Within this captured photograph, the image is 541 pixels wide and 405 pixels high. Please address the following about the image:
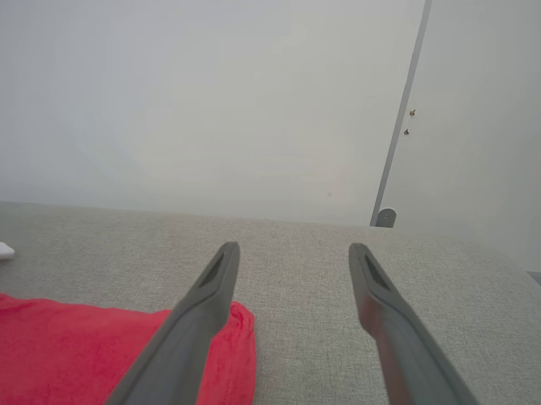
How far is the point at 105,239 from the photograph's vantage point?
1.144ft

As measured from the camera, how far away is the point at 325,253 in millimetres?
331

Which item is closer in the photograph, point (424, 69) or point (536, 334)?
point (536, 334)

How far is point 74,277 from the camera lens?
0.289 m

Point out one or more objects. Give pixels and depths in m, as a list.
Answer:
- vertical grey strip (397, 130): 0.507 m
- red hem (98, 338): 0.223 m
- pale wall (212, 101): 0.507 m

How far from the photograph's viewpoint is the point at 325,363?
215mm

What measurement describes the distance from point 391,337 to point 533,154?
27.94 inches

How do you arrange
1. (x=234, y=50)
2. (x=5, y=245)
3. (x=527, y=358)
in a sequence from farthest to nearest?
(x=234, y=50) > (x=5, y=245) > (x=527, y=358)

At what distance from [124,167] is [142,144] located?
0.067 m

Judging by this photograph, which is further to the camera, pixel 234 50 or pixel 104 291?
pixel 234 50

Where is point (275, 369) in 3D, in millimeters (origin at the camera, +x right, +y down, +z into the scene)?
(4, 128, 211)

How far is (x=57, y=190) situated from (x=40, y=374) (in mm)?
530

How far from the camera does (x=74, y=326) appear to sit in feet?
0.767

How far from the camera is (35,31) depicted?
465 mm

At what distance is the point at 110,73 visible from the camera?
496 millimetres

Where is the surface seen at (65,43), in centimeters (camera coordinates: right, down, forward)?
(-34.4, -26.8, 47.4)

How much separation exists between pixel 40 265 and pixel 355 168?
0.497 metres

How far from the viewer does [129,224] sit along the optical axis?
1.243 ft
